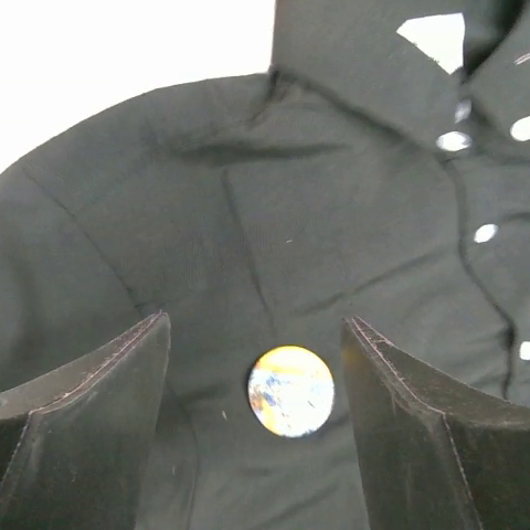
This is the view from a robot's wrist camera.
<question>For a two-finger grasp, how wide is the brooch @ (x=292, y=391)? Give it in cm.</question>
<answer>4.7 centimeters.</answer>
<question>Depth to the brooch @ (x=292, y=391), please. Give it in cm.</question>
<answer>22.6 centimeters.</answer>
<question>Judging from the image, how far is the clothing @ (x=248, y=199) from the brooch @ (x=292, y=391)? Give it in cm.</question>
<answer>10.2 centimeters.</answer>
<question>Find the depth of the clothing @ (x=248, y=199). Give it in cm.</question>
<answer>21.1 centimeters.</answer>
